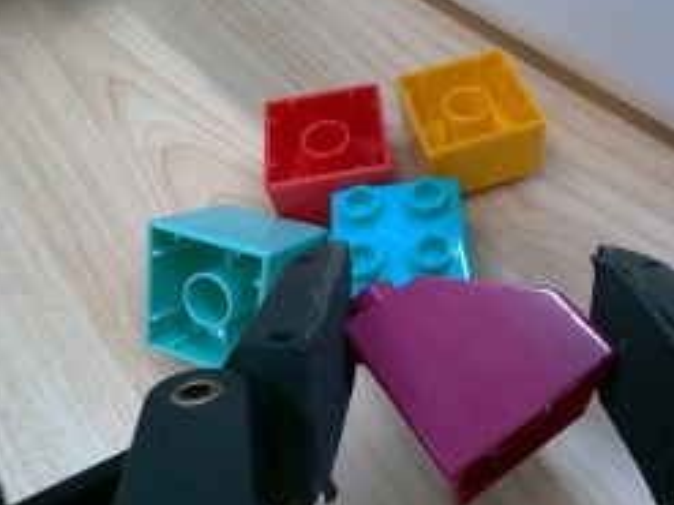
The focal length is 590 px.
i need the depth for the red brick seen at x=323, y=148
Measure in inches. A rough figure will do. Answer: approximately 6 inches
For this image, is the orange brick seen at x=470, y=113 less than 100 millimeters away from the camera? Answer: nope
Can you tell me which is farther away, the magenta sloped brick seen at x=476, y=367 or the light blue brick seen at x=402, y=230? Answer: the light blue brick
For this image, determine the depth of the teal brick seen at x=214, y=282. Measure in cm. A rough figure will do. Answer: approximately 14 centimeters
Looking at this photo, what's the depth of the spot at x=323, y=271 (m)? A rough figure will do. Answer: approximately 0.10 meters
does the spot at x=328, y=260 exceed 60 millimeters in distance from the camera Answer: yep
